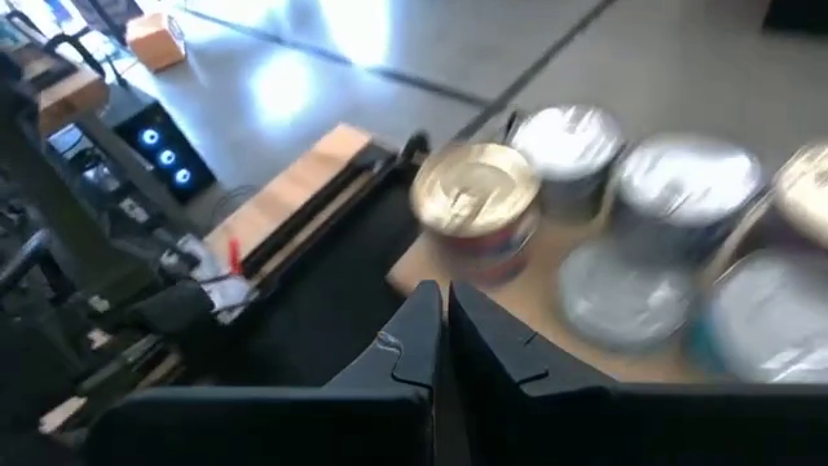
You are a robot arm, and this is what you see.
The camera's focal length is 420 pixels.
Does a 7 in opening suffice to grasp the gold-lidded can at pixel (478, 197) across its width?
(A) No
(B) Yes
(B)
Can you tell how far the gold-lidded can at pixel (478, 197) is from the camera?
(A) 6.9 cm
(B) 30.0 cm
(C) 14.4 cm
(B)
